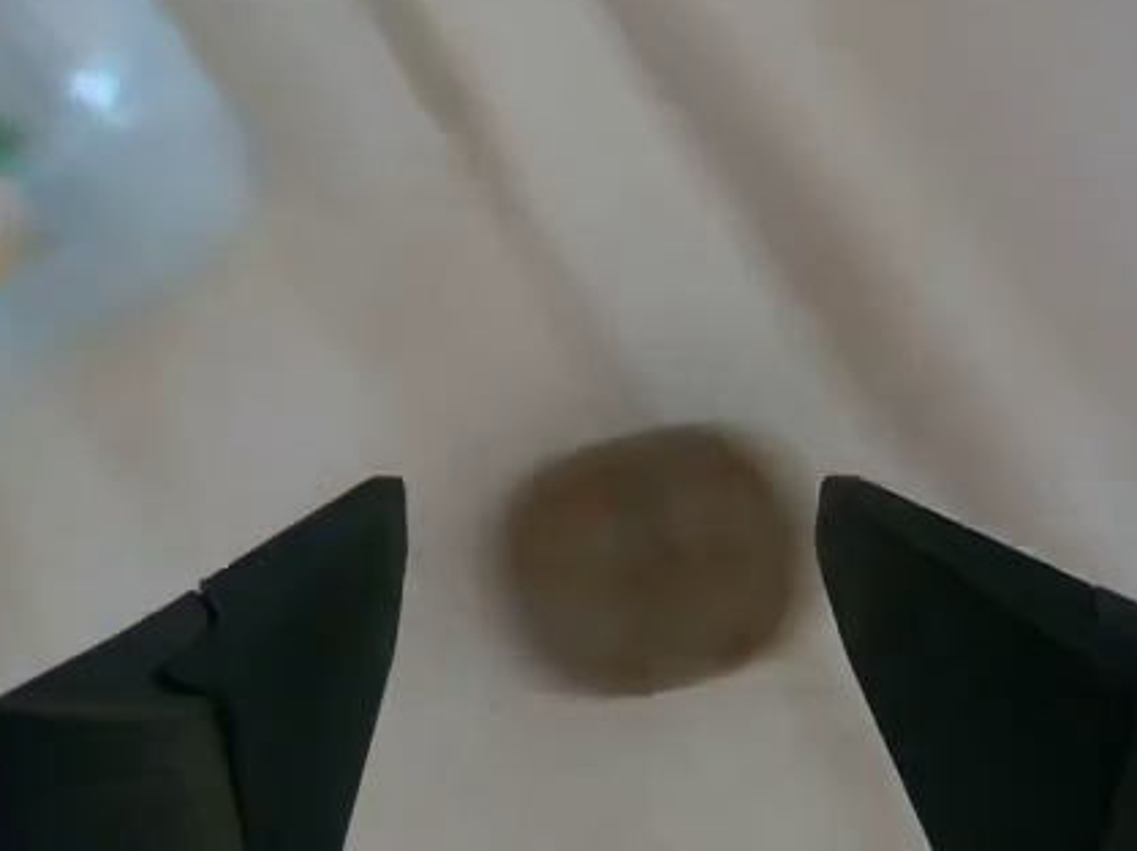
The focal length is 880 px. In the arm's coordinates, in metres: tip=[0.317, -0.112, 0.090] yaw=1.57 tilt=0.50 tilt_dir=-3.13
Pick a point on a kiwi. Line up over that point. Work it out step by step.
Kiwi: at (654, 556)
Spot straight below the gripper: (589, 516)
Gap right in the picture ≈ 0.011 m
Gap up in the picture ≈ -0.007 m
Picture right, in the arm's axes = (cos(yaw), sin(yaw)) = (cos(1.57), sin(1.57)) = (0.001, 1.000)
Picture up, in the arm's axes = (-sin(yaw), cos(yaw)) = (-1.000, 0.001)
Move = gap right × picture right + gap up × picture up = 0.011 × (0.001, 1.000) + (-0.007) × (-1.000, 0.001) = (0.007, 0.011) m
Goal = tip + move = (0.317, -0.112) + (0.007, 0.011) = (0.324, -0.101) m
Distance to move = √(0.007² + 0.011²) = 0.013 m
Lined up before the move (within 0.02 m)? 0.013 < 0.02, so yes
